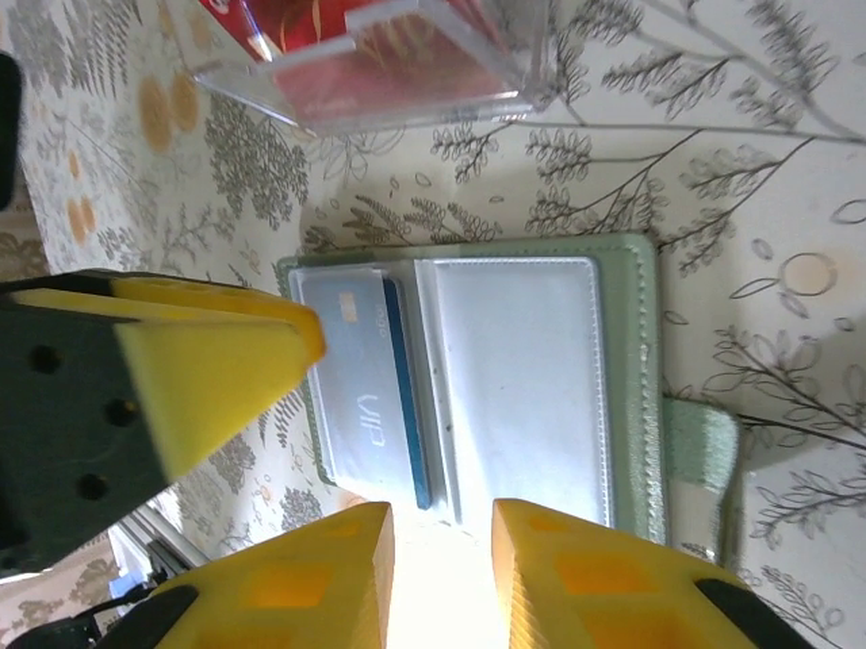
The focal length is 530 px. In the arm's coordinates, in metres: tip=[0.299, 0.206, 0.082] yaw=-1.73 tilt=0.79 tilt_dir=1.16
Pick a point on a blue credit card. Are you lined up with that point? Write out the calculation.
Blue credit card: pixel (361, 379)
Spot straight below the gripper: (602, 418)
Error right in the image ≈ -0.094 m
Error up in the image ≈ -0.012 m, ignoring height (the point only appears above the landing spot because of the viewpoint)
Image right, in the arm's axes = (cos(yaw), sin(yaw)) = (cos(-1.73), sin(-1.73)) = (-0.159, -0.987)
Image up, in the arm's axes = (-sin(yaw), cos(yaw)) = (0.987, -0.159)
Move = error right × image right + error up × image up = -0.094 × (-0.159, -0.987) + (-0.012) × (0.987, -0.159) = (0.003, 0.095) m
New position = tip + move = (0.299, 0.206) + (0.003, 0.095) = (0.302, 0.301) m
Length of the move = √(0.003² + 0.095²) = 0.095 m
Lined up (within 0.02 m)? 0.095 ≥ 0.02, so no
